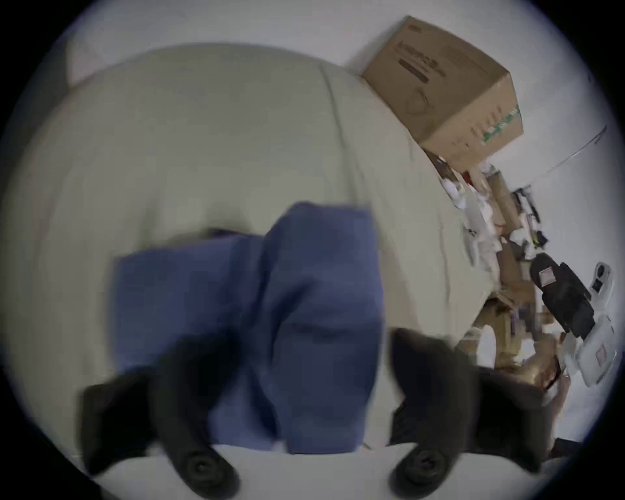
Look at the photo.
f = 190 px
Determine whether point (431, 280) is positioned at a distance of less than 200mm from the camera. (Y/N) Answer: N
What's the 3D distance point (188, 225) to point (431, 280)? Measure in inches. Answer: 13.9
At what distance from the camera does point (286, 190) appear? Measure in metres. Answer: 0.200
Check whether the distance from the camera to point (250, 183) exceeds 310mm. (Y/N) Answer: N
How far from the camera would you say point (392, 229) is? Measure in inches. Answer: 10.4
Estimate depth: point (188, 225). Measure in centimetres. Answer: 14.3
